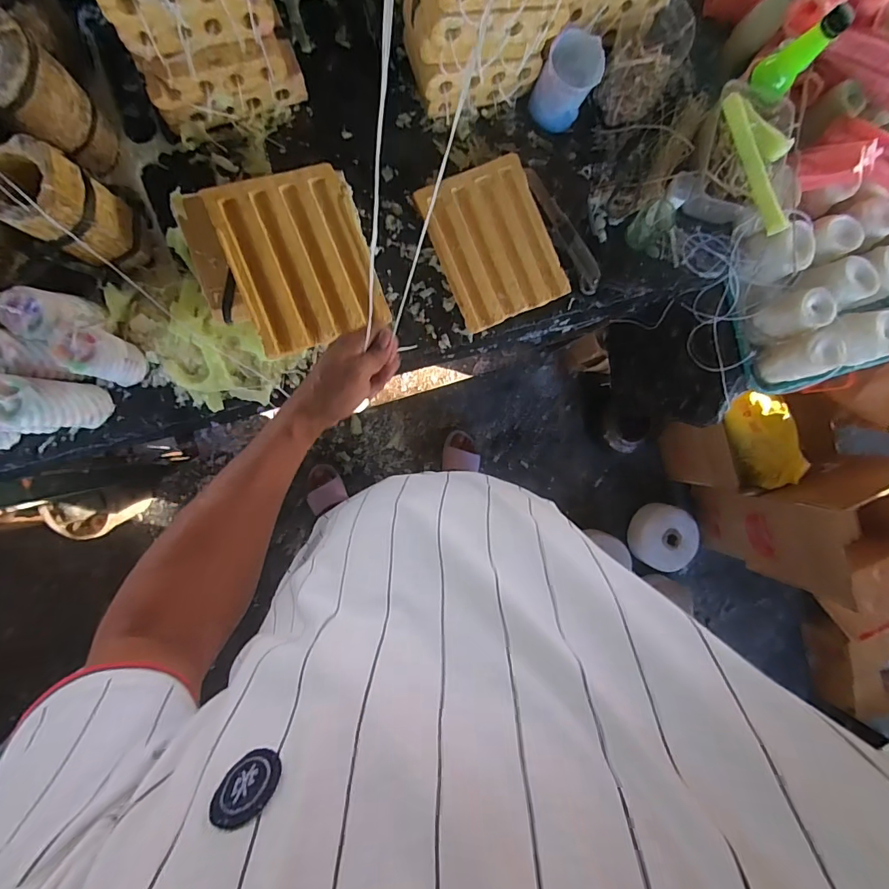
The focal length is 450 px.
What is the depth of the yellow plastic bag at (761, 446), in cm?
116.2
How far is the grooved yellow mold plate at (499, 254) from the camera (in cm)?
65.0
